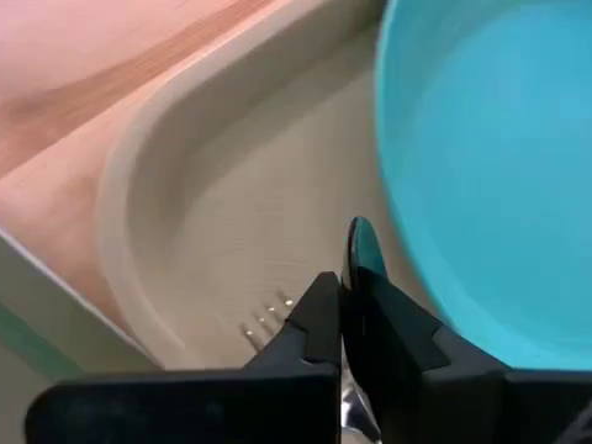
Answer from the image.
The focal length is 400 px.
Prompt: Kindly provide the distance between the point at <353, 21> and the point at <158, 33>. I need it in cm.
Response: They're about 8.7cm apart.

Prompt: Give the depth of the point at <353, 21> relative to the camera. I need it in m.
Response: 0.183m or so.

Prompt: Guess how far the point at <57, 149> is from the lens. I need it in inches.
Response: 6.4in, roughly.

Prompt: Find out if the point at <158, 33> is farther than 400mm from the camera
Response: Nope

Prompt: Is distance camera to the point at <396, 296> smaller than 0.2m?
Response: Yep

